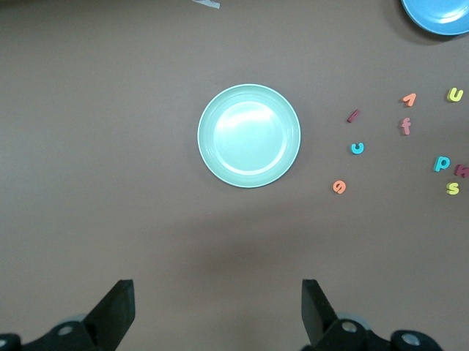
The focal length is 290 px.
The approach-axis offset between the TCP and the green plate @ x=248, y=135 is 408 mm.
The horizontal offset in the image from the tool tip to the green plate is 33 mm right.
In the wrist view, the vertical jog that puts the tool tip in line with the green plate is 112 mm up.
